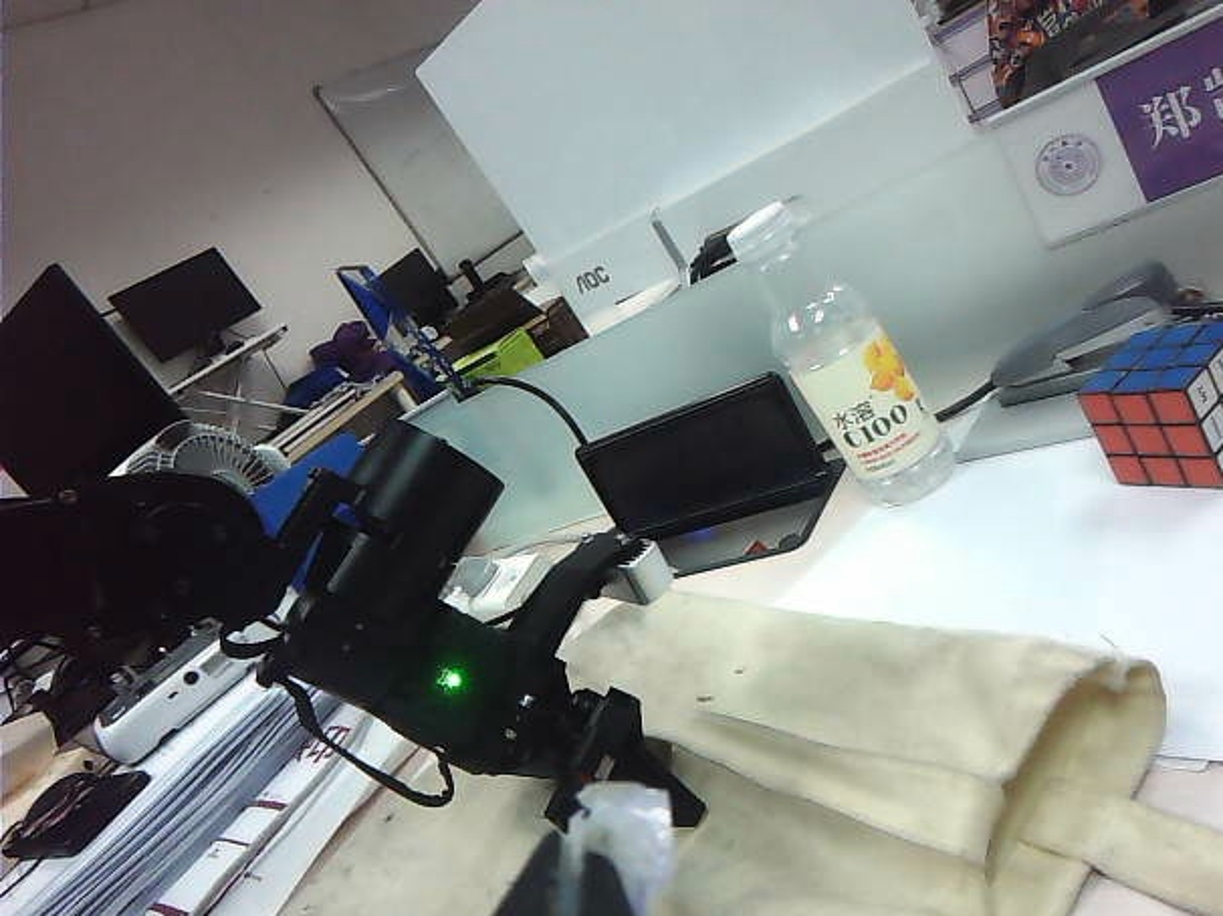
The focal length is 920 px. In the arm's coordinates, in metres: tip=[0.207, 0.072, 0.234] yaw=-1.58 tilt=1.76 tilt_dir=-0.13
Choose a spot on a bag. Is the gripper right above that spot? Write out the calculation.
Bag: pixel (866, 749)
Spot straight below the gripper: below the picture
Gap right in the picture ~ -0.009 m
Gap up in the picture ~ 0.255 m
Picture right, in the arm's axes = (cos(yaw), sin(yaw)) = (cos(-1.58), sin(-1.58)) = (-0.009, -1.000)
Picture up, in the arm's axes = (-sin(yaw), cos(yaw)) = (1.000, -0.009)
Move = gap right * picture right + gap up * picture up = -0.009 * (-0.009, -1.000) + 0.255 * (1.000, -0.009) = (0.255, 0.007) m
New position = tip + move = (0.207, 0.072) + (0.255, 0.007) = (0.462, 0.079) m
Length of the move = sqrt(0.255**2 + 0.007**2) = 0.255 m
Lined up (within 0.02 m)? 0.255 >= 0.02, so no
